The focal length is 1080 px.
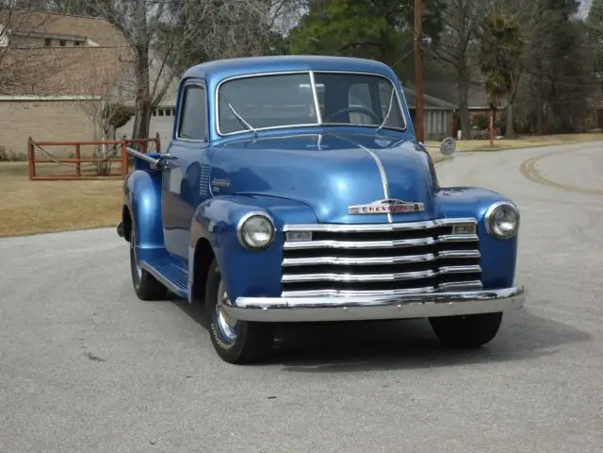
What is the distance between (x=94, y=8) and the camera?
35312mm

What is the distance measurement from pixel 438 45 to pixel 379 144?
6047 centimetres

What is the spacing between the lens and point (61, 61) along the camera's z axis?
143ft

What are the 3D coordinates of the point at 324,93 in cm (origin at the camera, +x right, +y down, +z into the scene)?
(18, -103, 841)

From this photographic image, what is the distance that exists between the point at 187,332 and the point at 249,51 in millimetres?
28455

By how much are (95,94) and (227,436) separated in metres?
32.6

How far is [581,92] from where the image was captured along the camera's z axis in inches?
2908

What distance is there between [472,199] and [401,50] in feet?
200

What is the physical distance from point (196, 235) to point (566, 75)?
69367mm

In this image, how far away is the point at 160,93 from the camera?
113 feet

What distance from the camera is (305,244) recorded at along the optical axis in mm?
6652

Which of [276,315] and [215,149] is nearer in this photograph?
[276,315]

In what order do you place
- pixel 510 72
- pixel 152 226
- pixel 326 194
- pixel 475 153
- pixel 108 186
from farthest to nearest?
1. pixel 510 72
2. pixel 475 153
3. pixel 108 186
4. pixel 152 226
5. pixel 326 194

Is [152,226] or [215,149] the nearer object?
[215,149]

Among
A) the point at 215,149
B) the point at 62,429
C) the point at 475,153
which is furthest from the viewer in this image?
the point at 475,153

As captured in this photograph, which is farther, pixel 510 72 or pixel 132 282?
pixel 510 72

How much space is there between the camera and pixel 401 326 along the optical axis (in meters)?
8.57

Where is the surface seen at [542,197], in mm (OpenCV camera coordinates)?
(4770, -569, 21484)

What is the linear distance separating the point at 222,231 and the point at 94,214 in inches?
550

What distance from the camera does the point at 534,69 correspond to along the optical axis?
7219cm

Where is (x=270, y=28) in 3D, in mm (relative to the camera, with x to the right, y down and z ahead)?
(-1168, -7526, 41344)

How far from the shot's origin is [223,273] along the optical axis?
22.5 feet

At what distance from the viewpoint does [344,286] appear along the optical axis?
263 inches
